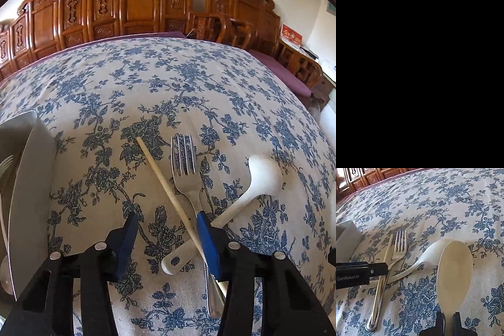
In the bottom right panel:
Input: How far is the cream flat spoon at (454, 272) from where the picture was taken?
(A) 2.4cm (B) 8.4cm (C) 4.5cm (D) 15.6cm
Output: (D)
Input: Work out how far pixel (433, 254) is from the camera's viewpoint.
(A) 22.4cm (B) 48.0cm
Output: (A)
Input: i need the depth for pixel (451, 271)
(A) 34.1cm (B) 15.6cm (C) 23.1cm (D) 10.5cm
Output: (B)
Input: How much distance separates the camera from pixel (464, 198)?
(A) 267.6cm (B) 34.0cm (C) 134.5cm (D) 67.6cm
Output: (B)
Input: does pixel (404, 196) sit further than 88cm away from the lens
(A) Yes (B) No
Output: (B)
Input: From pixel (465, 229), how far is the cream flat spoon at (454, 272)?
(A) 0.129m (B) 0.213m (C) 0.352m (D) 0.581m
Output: (A)
